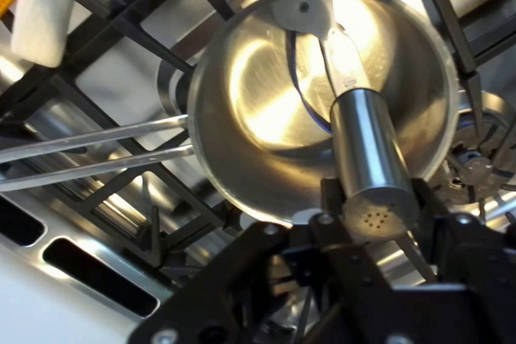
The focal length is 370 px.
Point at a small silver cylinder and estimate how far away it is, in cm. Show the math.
Location: (379, 208)
Endpoints: (336, 169), (403, 159)
Apparent size = √((403 − 336)² + (169 − 159)²) = 68 px
Real size ≈ 3.0 cm
Distance from the camera = focal length × real size / apparent size = 370 × 3.0 / 68 = 16.3 cm
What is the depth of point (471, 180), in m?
0.449
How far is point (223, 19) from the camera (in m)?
0.332
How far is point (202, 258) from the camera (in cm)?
47.3
